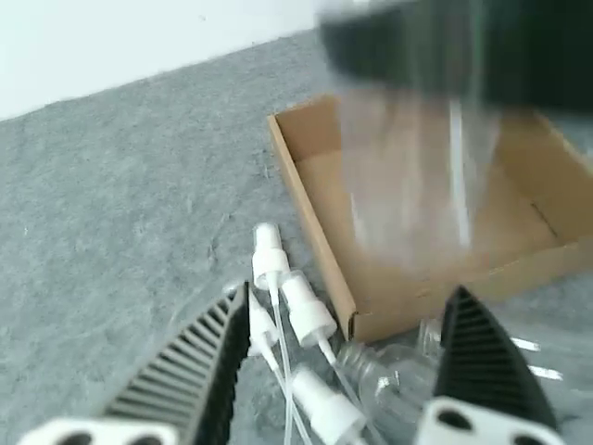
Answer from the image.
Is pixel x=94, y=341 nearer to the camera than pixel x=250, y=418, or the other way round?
pixel x=250, y=418

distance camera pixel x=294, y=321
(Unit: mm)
roughly 233 millimeters

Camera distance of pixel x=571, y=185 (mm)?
roughly 249 millimeters

